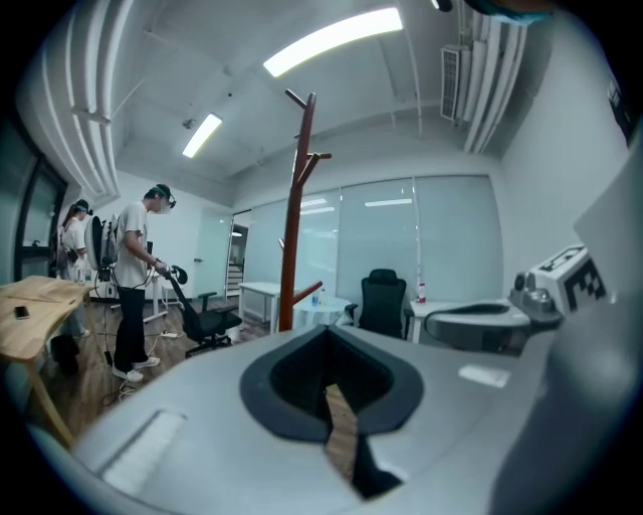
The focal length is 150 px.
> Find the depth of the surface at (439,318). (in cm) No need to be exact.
approximately 13 centimeters
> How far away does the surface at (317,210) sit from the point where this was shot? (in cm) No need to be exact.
approximately 252 centimeters
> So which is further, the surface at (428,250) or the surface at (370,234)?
the surface at (370,234)
